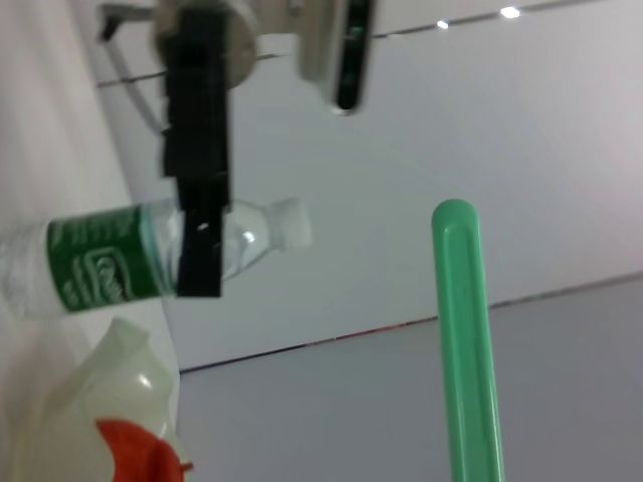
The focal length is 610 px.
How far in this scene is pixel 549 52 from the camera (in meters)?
0.795

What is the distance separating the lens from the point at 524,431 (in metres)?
0.687

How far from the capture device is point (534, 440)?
67.3 cm

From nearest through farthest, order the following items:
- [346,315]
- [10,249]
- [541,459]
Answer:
[10,249] → [541,459] → [346,315]

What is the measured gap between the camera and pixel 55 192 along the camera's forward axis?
47.9 centimetres

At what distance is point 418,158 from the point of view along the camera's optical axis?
81.3 centimetres

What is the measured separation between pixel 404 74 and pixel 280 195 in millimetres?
220

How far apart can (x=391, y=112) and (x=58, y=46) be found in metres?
0.393

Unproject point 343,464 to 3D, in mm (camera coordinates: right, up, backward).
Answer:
(16, -243, -670)

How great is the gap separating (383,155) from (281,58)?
0.587 feet

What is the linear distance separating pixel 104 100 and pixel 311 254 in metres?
0.325

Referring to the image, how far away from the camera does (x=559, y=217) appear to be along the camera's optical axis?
0.878 m

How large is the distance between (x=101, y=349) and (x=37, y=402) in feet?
0.164

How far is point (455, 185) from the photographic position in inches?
32.86

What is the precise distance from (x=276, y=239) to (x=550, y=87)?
582mm

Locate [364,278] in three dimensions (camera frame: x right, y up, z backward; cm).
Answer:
(5.1, -5.2, -86.1)

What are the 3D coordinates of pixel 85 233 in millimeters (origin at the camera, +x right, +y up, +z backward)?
(-137, 5, -347)

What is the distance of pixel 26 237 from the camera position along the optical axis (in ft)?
1.137

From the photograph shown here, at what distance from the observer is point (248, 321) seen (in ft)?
2.803

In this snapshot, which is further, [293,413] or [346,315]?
[346,315]

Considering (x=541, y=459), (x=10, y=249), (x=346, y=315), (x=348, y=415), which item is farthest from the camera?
(x=346, y=315)

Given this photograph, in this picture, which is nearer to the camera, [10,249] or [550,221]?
[10,249]

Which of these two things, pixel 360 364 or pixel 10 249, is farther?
pixel 360 364
